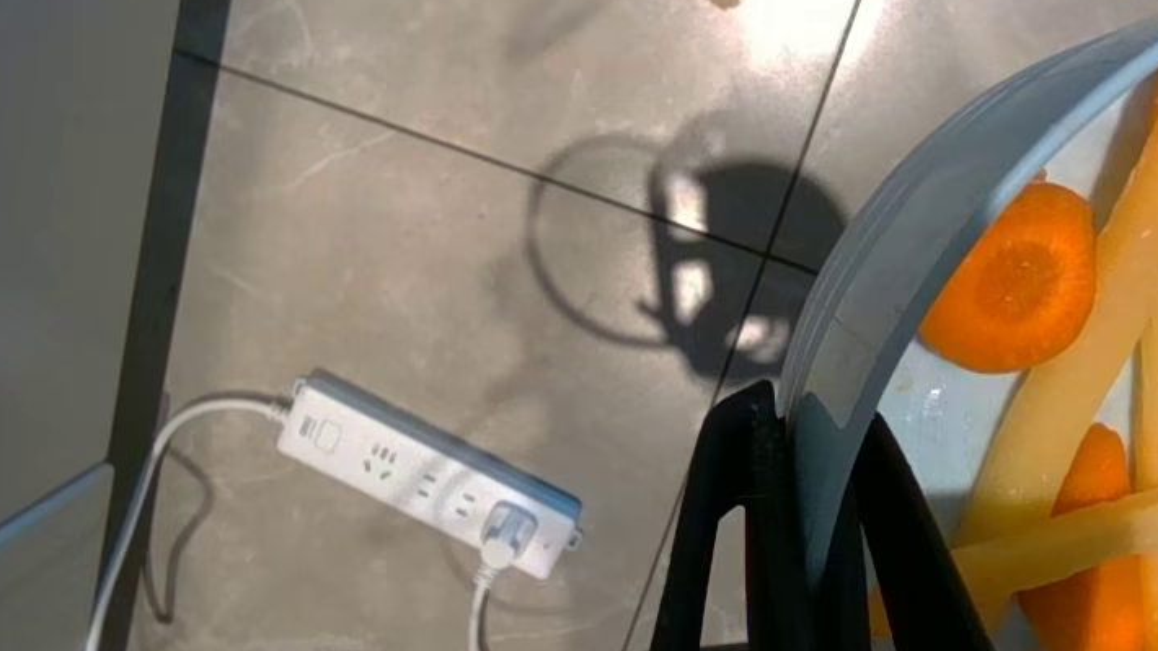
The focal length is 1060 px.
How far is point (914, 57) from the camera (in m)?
0.666
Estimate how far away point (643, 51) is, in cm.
66.8
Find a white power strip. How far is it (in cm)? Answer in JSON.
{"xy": [431, 478], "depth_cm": 73.9}
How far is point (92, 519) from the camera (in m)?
0.658
